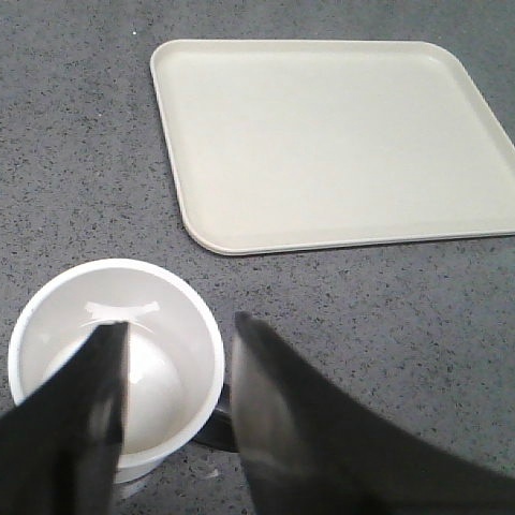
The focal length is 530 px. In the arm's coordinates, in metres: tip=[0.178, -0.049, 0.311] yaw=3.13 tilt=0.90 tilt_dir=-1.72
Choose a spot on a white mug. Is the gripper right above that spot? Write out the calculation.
White mug: at (176, 358)
Spot straight below the gripper: (102, 480)
Error right in the image ~ 0.033 m
Error up in the image ~ 0.060 m
Image right, in the arm's axes = (cos(yaw), sin(yaw)) = (cos(3.13), sin(3.13)) = (-1.000, 0.012)
Image up, in the arm's axes = (-sin(yaw), cos(yaw)) = (-0.012, -1.000)
Move = error right * image right + error up * image up = 0.033 * (-1.000, 0.012) + 0.060 * (-0.012, -1.000) = (-0.034, -0.060) m
Goal = tip + move = (0.178, -0.049) + (-0.034, -0.060) = (0.144, -0.109) m
Distance to move = sqrt((-0.034)**2 + (-0.060)**2) = 0.069 m
Lined up (within 0.02 m)? 0.069 >= 0.02, so no
